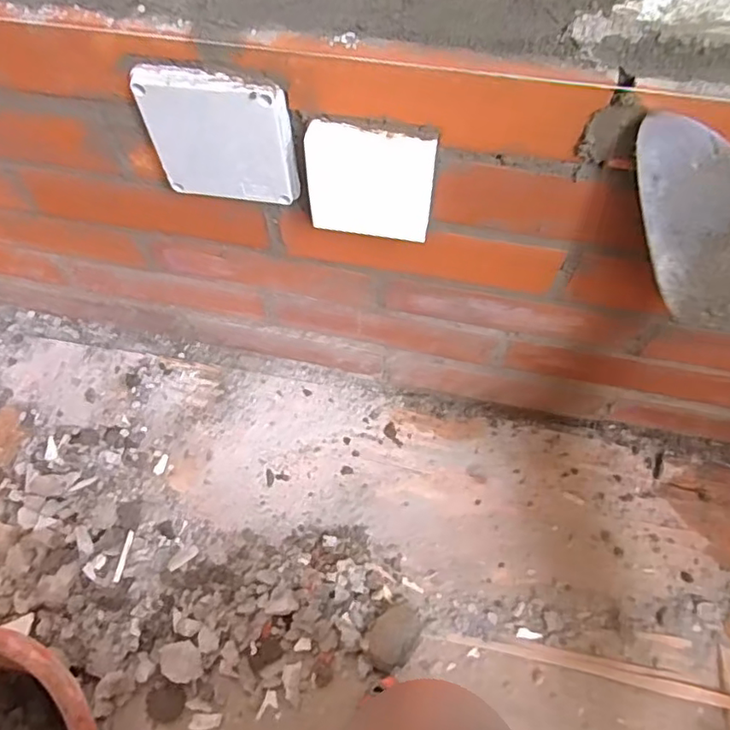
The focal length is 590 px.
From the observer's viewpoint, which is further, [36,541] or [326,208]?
[36,541]

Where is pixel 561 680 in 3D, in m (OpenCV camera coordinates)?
(0.177, 0.284, 0.547)

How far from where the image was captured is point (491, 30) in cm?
33.8

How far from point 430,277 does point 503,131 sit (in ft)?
0.519

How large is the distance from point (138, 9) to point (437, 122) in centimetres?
20.0

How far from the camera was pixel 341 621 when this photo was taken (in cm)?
55.6

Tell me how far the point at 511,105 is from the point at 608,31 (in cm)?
6.6

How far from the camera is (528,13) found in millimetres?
332

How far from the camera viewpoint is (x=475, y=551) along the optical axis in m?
0.600

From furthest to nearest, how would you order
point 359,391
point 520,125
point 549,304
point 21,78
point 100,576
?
point 359,391, point 100,576, point 549,304, point 21,78, point 520,125

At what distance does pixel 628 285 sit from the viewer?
1.515ft

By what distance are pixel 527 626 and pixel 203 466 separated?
0.364 meters

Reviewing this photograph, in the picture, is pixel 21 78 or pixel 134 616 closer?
pixel 21 78

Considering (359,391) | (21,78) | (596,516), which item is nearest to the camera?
(21,78)

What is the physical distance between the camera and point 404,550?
603mm

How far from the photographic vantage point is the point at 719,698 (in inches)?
20.94

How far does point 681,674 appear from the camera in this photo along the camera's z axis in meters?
0.546

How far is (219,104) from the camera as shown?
1.238 ft

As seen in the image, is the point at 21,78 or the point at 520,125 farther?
the point at 21,78

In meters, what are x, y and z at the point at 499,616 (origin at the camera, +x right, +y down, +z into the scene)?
(0.128, 0.238, 0.572)

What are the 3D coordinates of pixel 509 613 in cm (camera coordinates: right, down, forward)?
(13.7, 23.6, 57.3)

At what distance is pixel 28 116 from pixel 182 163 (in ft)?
0.432

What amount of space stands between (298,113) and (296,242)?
0.131 m
